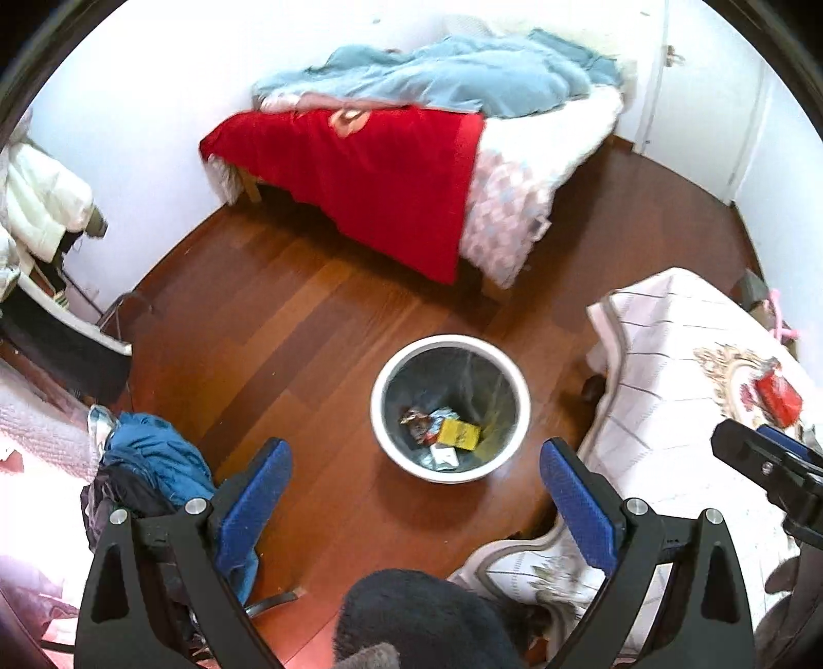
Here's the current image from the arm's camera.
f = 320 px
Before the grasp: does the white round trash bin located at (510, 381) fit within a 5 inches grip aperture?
no
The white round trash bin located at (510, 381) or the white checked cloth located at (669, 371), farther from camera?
the white round trash bin
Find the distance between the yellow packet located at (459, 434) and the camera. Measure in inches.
25.8 inches
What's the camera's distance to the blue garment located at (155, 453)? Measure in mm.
517 millimetres
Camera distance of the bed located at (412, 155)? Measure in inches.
25.1 inches
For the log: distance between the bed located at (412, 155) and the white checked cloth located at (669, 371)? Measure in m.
0.670 metres
